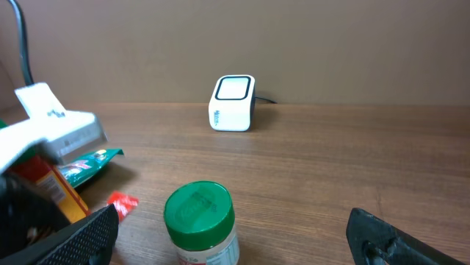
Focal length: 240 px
Question: Estimate where the barcode is relative to the camera in 3D, returning x, y, z in cm with axes x right, y down, z forward.
Answer: [-19.5, 5.5, 24.8]

Question: Position of the green packet w.r.t. the fingertips, camera axes x right, y down, z forward, in cm.
Answer: [-24.0, 2.7, 27.1]

Question: Where does the jar lid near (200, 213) lie, in cm, relative to the point between the gripper's closed fingertips? Use camera axes x right, y down, z forward.
Answer: [-2.9, 3.9, 11.9]

